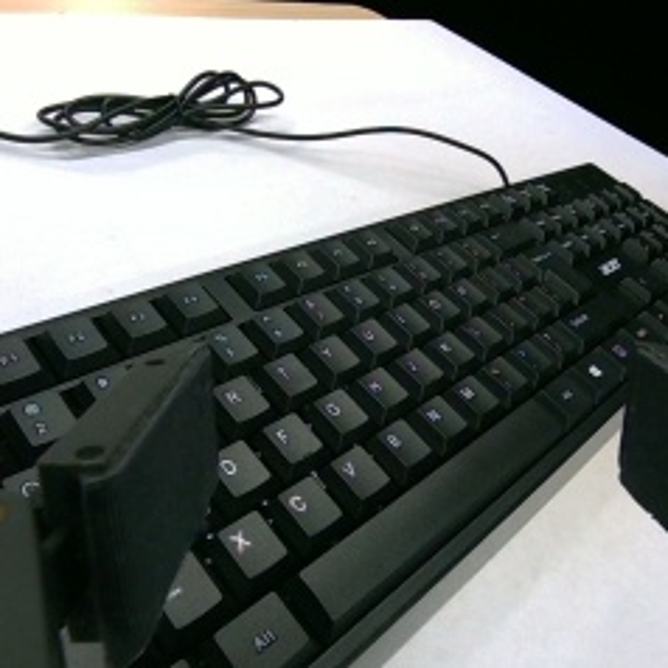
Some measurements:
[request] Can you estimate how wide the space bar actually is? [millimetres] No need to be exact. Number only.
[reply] 16
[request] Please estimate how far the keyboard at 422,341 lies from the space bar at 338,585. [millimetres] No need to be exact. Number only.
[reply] 101
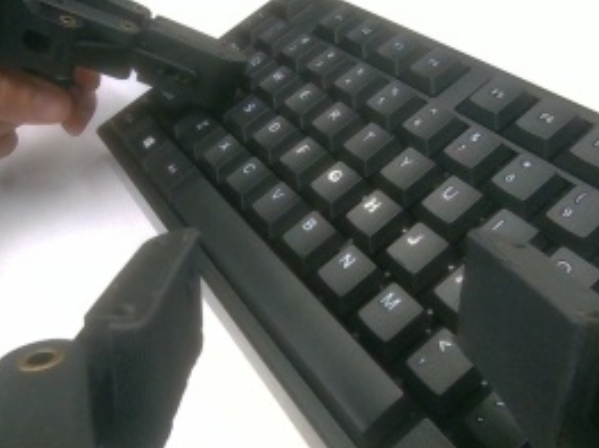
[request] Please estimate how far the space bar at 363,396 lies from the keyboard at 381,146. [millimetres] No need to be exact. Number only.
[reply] 83
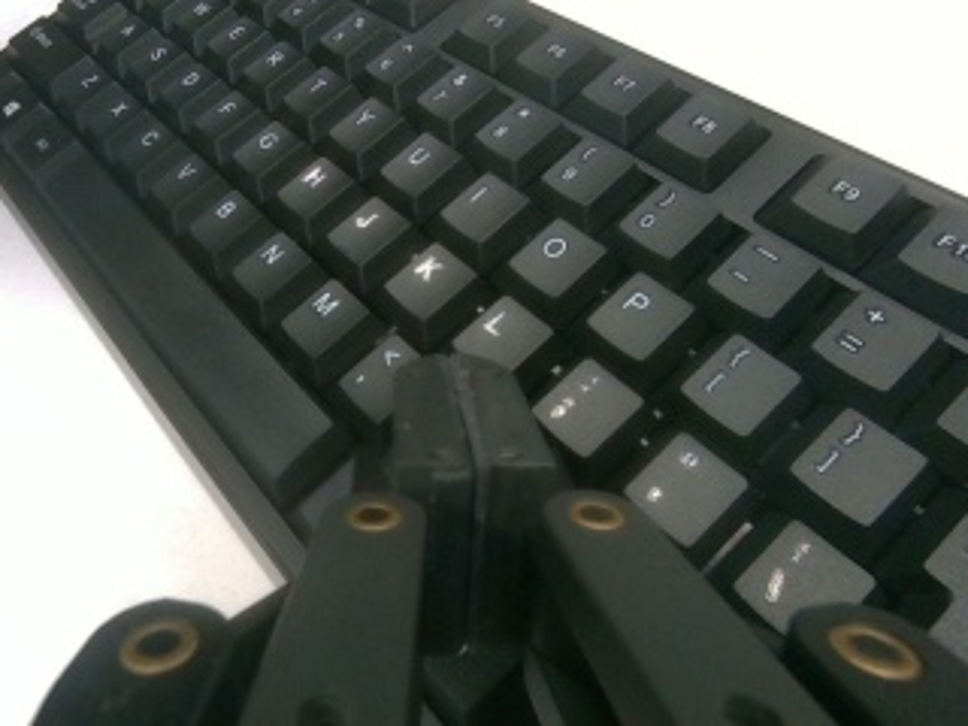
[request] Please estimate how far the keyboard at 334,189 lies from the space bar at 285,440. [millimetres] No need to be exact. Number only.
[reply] 57
